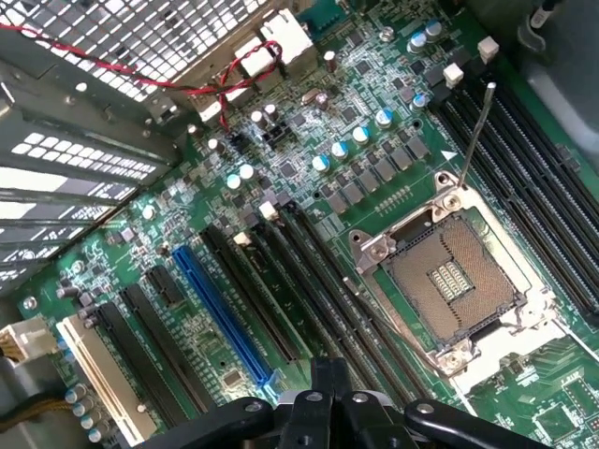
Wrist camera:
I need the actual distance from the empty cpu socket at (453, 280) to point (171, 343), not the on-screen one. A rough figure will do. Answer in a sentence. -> The direct distance between the empty cpu socket at (453, 280) and point (171, 343) works out to 167 millimeters.
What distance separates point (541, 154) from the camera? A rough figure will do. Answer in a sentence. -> Point (541, 154) sits 190 millimeters from the camera.
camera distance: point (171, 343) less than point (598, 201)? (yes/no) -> No
